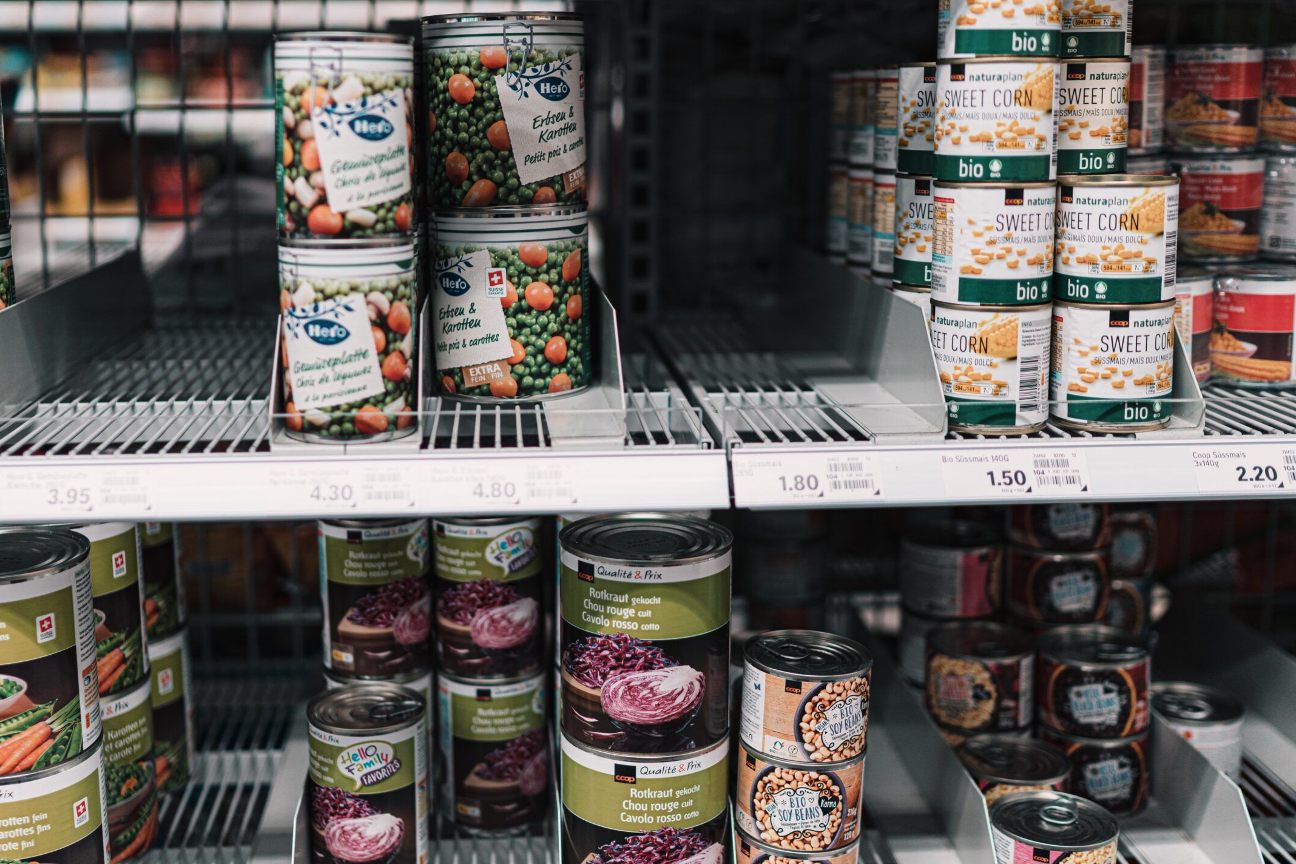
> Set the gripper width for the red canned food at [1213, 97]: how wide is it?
Approximately 7 cm.
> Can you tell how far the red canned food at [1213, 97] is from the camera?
Its depth is about 102 cm.
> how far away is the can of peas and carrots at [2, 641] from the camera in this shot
That's 85 cm.
